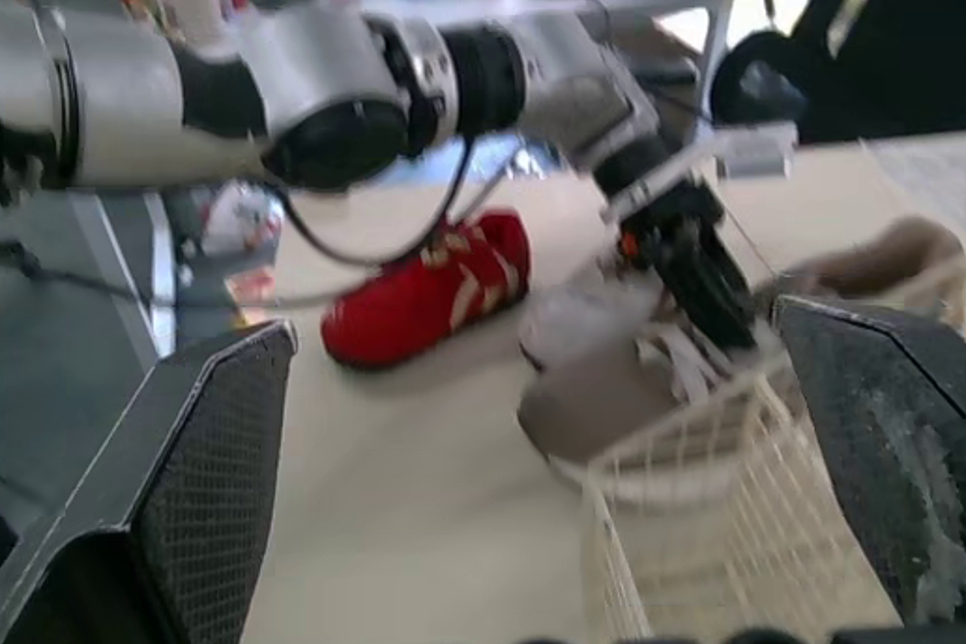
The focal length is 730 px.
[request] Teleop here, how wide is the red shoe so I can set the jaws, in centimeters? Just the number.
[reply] 5.7
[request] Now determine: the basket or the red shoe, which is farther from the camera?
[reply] red shoe
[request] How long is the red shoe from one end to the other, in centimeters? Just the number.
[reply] 15.3
